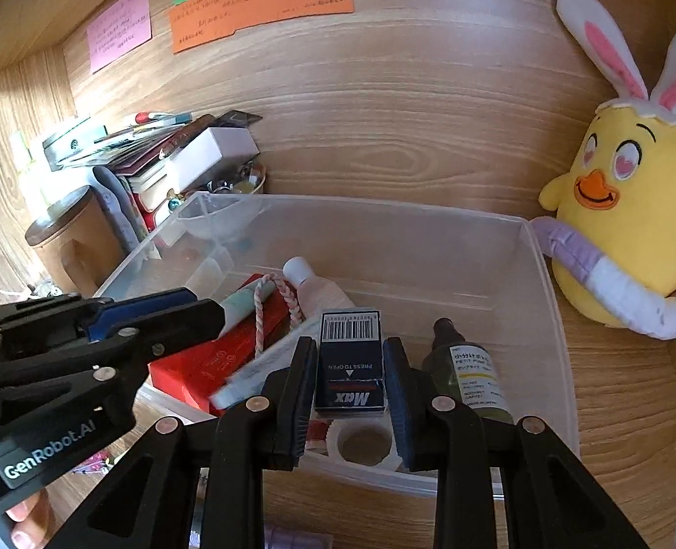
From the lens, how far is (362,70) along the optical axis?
222 millimetres

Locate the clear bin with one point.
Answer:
[554, 322]

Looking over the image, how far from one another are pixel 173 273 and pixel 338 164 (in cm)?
18.9

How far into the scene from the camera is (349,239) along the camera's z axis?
0.211m

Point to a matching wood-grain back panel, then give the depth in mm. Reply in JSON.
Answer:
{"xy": [401, 97], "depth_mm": 231}

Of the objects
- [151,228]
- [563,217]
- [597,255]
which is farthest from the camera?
[151,228]

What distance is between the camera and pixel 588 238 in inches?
5.41

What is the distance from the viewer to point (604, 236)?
12.9 centimetres

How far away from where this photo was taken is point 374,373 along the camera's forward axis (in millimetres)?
106

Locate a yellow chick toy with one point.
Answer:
[640, 223]

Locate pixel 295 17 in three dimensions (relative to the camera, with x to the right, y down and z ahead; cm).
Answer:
(-4.1, -23.1, 19.5)

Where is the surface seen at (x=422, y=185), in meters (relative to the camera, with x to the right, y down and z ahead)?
(0.085, -0.089, 0.284)

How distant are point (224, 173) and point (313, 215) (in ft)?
0.438

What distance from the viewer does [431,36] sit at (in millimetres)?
184

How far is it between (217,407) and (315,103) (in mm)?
264

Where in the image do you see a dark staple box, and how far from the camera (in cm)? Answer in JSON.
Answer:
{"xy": [351, 362], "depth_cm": 11.0}

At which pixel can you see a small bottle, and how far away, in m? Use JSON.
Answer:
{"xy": [472, 379], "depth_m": 0.119}

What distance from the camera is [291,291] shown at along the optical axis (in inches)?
8.60

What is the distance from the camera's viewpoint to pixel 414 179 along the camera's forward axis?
0.283 m

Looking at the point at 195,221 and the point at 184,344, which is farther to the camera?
the point at 195,221

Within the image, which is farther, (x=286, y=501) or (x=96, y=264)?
(x=96, y=264)

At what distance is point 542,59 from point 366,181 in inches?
8.52
